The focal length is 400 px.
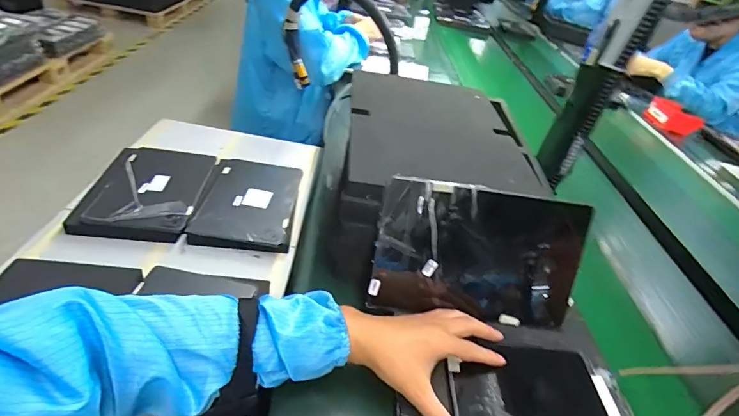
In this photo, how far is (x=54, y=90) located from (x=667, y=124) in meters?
2.554

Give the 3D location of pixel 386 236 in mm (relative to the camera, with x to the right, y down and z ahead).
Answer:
(21, 35, 488)

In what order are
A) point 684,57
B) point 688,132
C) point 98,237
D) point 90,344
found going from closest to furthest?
point 90,344 → point 98,237 → point 688,132 → point 684,57

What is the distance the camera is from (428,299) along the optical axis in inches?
20.13

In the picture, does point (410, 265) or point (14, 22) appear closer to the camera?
point (410, 265)

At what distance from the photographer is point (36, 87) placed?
1.787 meters

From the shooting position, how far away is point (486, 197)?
48.0 centimetres

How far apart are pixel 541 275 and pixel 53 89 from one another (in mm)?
2285

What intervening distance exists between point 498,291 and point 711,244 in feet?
3.931

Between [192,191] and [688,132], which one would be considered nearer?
[192,191]

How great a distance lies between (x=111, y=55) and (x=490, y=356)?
8.138 ft

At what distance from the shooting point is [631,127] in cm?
141.5

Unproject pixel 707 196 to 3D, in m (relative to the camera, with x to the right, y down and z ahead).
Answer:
(1.088, -0.038, 1.285)

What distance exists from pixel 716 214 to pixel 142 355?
1.603 meters

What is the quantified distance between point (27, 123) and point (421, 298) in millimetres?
1983

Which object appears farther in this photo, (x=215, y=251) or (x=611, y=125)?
(x=611, y=125)

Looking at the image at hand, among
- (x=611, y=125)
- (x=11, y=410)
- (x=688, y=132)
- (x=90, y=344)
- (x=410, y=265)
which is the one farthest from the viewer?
(x=611, y=125)

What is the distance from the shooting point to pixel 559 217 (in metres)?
0.481

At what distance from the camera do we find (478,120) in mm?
730

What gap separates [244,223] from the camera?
2.423 feet

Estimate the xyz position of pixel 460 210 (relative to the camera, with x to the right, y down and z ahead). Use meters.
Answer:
(0.110, 0.003, 0.483)

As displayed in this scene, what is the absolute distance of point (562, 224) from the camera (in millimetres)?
484

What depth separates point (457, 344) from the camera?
0.432m
